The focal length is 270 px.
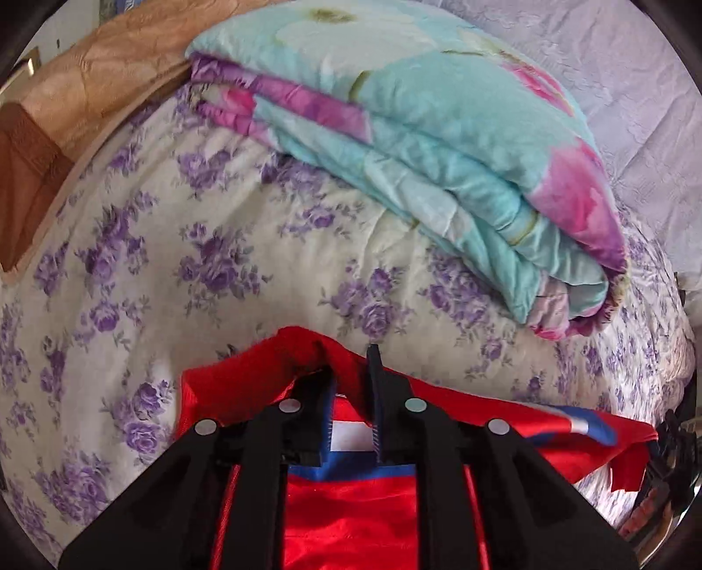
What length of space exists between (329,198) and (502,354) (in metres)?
0.174

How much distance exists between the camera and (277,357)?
0.362ft

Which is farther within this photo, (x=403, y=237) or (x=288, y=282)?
(x=403, y=237)

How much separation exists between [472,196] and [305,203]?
11.1 centimetres

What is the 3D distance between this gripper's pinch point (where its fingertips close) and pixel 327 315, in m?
0.033

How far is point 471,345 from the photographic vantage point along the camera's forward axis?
0.176m

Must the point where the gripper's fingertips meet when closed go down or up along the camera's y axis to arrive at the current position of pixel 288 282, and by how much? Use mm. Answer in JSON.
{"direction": "up", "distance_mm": 38}

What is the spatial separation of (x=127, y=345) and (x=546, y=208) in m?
0.266

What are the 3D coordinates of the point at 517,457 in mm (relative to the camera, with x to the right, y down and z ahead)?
(46, 46, 52)

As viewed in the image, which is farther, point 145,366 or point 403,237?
point 403,237

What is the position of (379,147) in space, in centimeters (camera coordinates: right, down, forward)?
(2.0, -9.1, 15.8)

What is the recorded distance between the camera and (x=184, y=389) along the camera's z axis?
4.30 inches

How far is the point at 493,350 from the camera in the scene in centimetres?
17.9

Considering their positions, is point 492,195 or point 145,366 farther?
point 492,195

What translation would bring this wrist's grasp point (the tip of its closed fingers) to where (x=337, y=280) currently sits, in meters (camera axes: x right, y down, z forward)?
(-0.007, -0.039, 0.032)

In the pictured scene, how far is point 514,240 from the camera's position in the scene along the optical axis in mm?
158

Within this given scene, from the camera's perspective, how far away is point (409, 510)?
0.126 meters

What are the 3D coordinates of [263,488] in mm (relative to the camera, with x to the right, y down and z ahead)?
(-19, 44, 45)

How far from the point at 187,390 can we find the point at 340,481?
0.314 ft

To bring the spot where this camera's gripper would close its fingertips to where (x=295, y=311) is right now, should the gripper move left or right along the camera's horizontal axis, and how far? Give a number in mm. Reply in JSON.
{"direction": "left", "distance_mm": 30}

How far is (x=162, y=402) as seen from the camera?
0.358 ft

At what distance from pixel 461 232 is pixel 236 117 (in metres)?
0.198

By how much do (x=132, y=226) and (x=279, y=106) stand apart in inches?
5.14

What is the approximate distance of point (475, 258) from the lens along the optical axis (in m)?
0.180

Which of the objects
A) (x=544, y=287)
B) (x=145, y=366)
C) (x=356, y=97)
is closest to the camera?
(x=145, y=366)

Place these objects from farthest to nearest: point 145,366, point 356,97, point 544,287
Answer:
point 544,287
point 356,97
point 145,366

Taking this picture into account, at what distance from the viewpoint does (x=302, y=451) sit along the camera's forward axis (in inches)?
2.46
